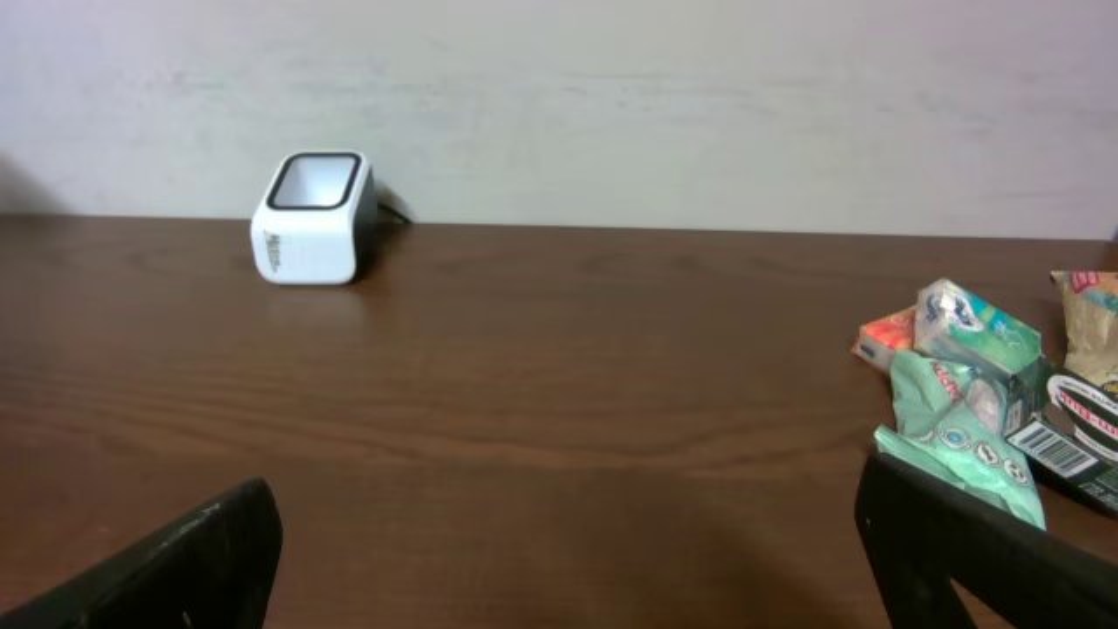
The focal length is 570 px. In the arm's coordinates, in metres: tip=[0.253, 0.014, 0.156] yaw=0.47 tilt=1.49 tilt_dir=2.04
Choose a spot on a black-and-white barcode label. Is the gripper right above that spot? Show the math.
Black-and-white barcode label: at (1038, 439)
Where the gripper would land: below the picture
Offset right in the picture ≈ 0.242 m
Offset up in the picture ≈ 0.149 m
Picture right, in the arm's axes = (cos(yaw), sin(yaw)) = (cos(0.47), sin(0.47)) = (0.892, 0.453)
Picture up, in the arm's axes = (-sin(yaw), cos(yaw)) = (-0.453, 0.892)
Move = offset right * picture right + offset up * picture up = 0.242 * (0.892, 0.453) + 0.149 * (-0.453, 0.892) = (0.148, 0.243) m
New position = tip + move = (0.253, 0.014) + (0.148, 0.243) = (0.401, 0.257) m
Distance to move = sqrt(0.148^2 + 0.243^2) = 0.285 m
Lined up (within 0.02 m)? 0.285 >= 0.02, so no
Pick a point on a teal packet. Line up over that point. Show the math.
Teal packet: at (949, 399)
Where the gripper would land: below the picture
Offset right in the picture ≈ 0.223 m
Offset up in the picture ≈ 0.188 m
Picture right, in the arm's axes = (cos(yaw), sin(yaw)) = (cos(0.47), sin(0.47)) = (0.892, 0.453)
Picture up, in the arm's axes = (-sin(yaw), cos(yaw)) = (-0.453, 0.892)
Move = offset right * picture right + offset up * picture up = 0.223 * (0.892, 0.453) + 0.188 * (-0.453, 0.892) = (0.114, 0.269) m
New position = tip + move = (0.253, 0.014) + (0.114, 0.269) = (0.367, 0.283) m
Distance to move = sqrt(0.114^2 + 0.269^2) = 0.292 m
Lined up to begin with (within 0.02 m)? 0.292 >= 0.02, so no
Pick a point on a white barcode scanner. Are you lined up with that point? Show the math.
White barcode scanner: at (304, 229)
Where the gripper would land: below the picture
Offset right in the picture ≈ -0.206 m
Offset up in the picture ≈ 0.375 m
Picture right, in the arm's axes = (cos(yaw), sin(yaw)) = (cos(0.47), sin(0.47)) = (0.892, 0.453)
Picture up, in the arm's axes = (-sin(yaw), cos(yaw)) = (-0.453, 0.892)
Move = offset right * picture right + offset up * picture up = -0.206 * (0.892, 0.453) + 0.375 * (-0.453, 0.892) = (-0.354, 0.241) m
New position = tip + move = (0.253, 0.014) + (-0.354, 0.241) = (-0.101, 0.255) m
Distance to move = sqrt((-0.354)^2 + 0.241^2) = 0.428 m
Lined up (within 0.02 m)? 0.428 >= 0.02, so no
